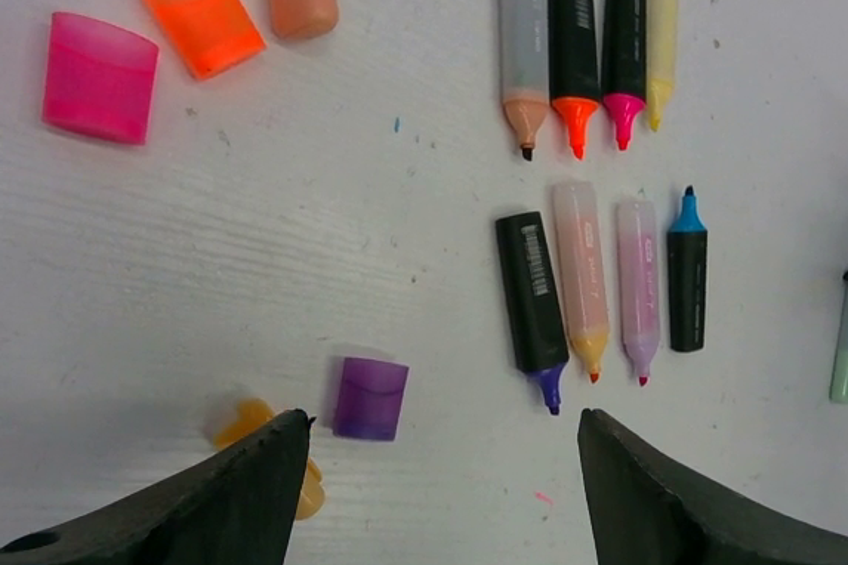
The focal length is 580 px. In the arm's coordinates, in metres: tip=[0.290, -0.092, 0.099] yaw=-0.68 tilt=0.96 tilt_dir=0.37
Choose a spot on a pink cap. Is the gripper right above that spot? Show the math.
Pink cap: pixel (99, 70)
Where the gripper would land: (320, 373)
Offset right in the picture ≈ -0.070 m
Offset up in the picture ≈ 0.095 m
Picture right, in the arm's axes = (cos(yaw), sin(yaw)) = (cos(-0.68), sin(-0.68)) = (0.778, -0.629)
Picture up, in the arm's axes = (-sin(yaw), cos(yaw)) = (0.629, 0.778)
Move = offset right × picture right + offset up × picture up = -0.070 × (0.778, -0.629) + 0.095 × (0.629, 0.778) = (0.005, 0.118) m
Target = tip + move = (0.290, -0.092) + (0.005, 0.118) = (0.295, 0.026) m
Distance to move = √(0.005² + 0.118²) = 0.118 m
Lined up (within 0.02 m)? 0.118 ≥ 0.02, so no
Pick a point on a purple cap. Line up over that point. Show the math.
Purple cap: pixel (373, 385)
Where the gripper would land: (320, 373)
Offset right in the picture ≈ 0.016 m
Offset up in the picture ≈ -0.004 m
Picture right, in the arm's axes = (cos(yaw), sin(yaw)) = (cos(-0.68), sin(-0.68)) = (0.778, -0.629)
Picture up, in the arm's axes = (-sin(yaw), cos(yaw)) = (0.629, 0.778)
Move = offset right × picture right + offset up × picture up = 0.016 × (0.778, -0.629) + (-0.004) × (0.629, 0.778) = (0.010, -0.013) m
Target = tip + move = (0.290, -0.092) + (0.010, -0.013) = (0.300, -0.105) m
Distance to move = √(0.010² + (-0.013)²) = 0.016 m
Already lined up (within 0.02 m)? 0.016 < 0.02, so yes
